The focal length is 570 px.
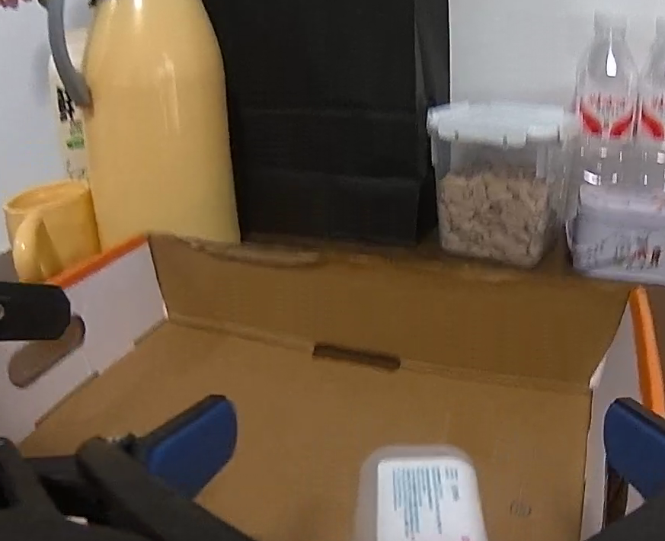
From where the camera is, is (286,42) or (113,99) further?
(286,42)

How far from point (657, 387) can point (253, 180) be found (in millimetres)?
469

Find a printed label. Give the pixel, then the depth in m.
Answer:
[421,503], 0.160 m

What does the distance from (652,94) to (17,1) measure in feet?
2.230

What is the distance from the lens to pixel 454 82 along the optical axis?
571 mm

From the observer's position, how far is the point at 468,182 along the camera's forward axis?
472 mm

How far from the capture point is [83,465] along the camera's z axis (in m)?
0.082

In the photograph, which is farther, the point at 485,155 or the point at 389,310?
the point at 485,155

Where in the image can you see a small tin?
(634, 244)

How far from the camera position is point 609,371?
269 mm

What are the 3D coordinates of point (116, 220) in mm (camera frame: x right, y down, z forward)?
(-197, -44, 485)

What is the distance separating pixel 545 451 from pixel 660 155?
13.46 inches

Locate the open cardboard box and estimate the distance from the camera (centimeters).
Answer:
(391,404), 31.3 centimeters

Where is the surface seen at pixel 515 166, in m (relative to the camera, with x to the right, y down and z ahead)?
(0.149, -0.086, 0.443)

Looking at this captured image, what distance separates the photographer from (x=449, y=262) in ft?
1.629

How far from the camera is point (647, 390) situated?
193 millimetres

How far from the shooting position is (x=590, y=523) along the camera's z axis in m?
0.205

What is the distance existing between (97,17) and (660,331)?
525 mm

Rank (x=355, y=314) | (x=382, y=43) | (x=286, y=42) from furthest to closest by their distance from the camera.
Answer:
(x=286, y=42) → (x=382, y=43) → (x=355, y=314)

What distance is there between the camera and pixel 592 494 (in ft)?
0.723
